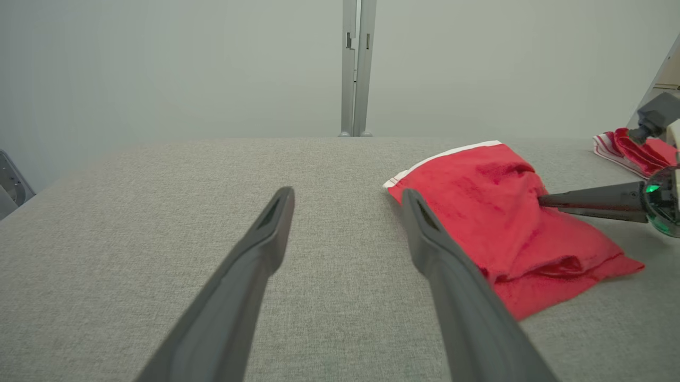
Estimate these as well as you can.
Let me know whether the grey upright post seen at column 363, row 69 is farther from the camera than 40 centimeters. Yes or no?
Yes
Ranking pixel column 383, row 173 and the garment seen at column 494, row 212 by distance from the camera, which comes out farther?
pixel column 383, row 173
How far apart are the grey upright post seen at column 363, row 69 and pixel column 179, row 68 in real space, point to point? In centimeters, please.
46.7
